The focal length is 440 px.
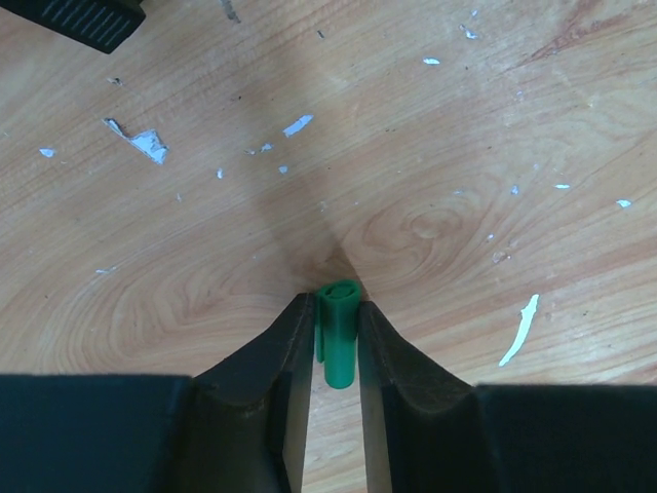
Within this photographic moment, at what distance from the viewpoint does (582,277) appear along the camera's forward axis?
145mm

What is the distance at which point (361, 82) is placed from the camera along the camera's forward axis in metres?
0.114

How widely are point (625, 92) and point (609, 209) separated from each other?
3.5 cm

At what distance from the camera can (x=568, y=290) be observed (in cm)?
14.8

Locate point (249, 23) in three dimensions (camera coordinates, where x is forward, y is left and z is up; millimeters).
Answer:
(107, 19, 54)

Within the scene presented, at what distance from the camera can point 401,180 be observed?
12.8 centimetres

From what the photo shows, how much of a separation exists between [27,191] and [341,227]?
0.092 m

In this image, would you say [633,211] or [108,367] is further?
[108,367]

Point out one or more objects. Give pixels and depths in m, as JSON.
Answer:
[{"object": "green cap", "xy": [340, 353], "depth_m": 0.147}]

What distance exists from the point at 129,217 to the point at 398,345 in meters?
0.089

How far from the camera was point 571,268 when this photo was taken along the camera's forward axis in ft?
0.469

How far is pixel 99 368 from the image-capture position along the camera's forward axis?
16.6 centimetres

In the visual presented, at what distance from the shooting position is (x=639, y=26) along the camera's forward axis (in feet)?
0.351

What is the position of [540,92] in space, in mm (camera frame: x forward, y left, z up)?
(115, -56, 40)

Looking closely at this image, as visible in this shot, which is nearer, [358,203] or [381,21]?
[381,21]

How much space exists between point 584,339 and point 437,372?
10.5 centimetres

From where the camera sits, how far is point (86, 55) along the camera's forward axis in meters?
0.111

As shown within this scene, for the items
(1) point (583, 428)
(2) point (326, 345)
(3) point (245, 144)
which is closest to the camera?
(1) point (583, 428)
